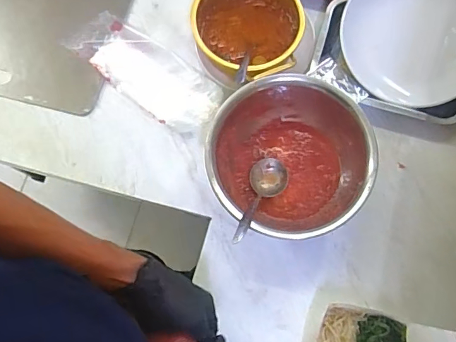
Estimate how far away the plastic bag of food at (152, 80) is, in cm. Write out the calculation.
Edges: (84, 25), (210, 119)
True size: about 26.0 cm
Size in the image = sqrt((210 - 84)^2 + (119 - 25)^2) = 157 px
Focal length: about 430 px
Depth = focal length * true size / size in the image = 430 * 26.0 / 157 = 71.2 cm
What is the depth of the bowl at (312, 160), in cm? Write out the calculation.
Edges: (204, 156), (378, 156)
True size: about 26.1 cm
Size in the image = 378 - 204 = 174 px
Depth = focal length * true size / size in the image = 430 * 26.1 / 174 = 64.5 cm
